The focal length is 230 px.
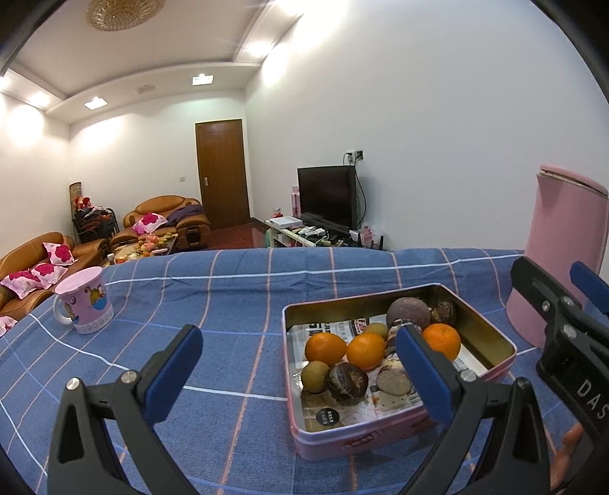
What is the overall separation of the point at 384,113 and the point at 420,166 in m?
0.444

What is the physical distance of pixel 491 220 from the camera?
776mm

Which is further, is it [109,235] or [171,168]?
[171,168]

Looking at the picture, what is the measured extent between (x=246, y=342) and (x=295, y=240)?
5.212 ft

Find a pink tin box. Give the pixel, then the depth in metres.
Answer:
[365, 438], 0.107 metres

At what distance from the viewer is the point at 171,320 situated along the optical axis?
0.289m

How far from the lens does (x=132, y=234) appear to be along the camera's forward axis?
2622 mm

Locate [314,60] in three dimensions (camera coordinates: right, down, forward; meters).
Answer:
(0.158, -1.887, 1.592)

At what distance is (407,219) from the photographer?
1.271 meters

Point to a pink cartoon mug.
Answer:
(86, 301)

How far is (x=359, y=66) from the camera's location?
1.193 meters

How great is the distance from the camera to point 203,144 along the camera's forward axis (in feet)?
11.884

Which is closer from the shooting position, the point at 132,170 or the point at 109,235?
the point at 109,235

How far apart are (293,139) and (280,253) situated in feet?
7.872

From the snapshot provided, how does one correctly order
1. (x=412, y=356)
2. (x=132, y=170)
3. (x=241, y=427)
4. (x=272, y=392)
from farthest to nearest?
(x=132, y=170)
(x=272, y=392)
(x=241, y=427)
(x=412, y=356)

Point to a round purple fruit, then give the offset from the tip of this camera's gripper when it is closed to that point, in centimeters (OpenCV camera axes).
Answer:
(408,311), offset (11.3, 1.7, 8.5)

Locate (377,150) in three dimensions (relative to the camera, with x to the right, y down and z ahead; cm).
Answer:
(52.1, -71.8, 134.7)

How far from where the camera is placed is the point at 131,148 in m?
2.987

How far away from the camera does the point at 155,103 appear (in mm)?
2916

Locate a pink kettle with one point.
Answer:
[563, 259]

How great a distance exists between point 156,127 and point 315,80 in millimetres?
3107
